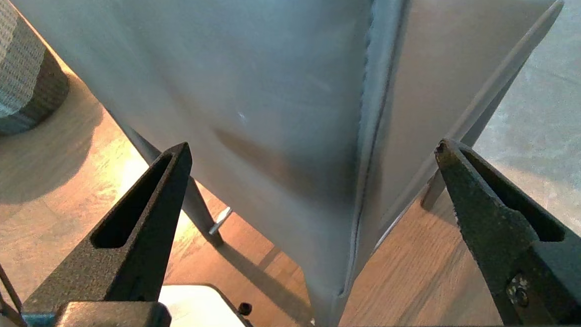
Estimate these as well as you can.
Prompt: How far away from the viewer does pixel (543,77) sit?
Response: 1.038 m

Prompt: If I'm looking through this camera, how far away is pixel (514,129)?
Response: 0.940 m

Prompt: Given pixel (415,117) and pixel (548,3), return the one closer to the camera.
Response: Pixel (415,117)

Prompt: does pixel (420,285) sit closer to the lens than pixel (443,108) does
Response: Nope

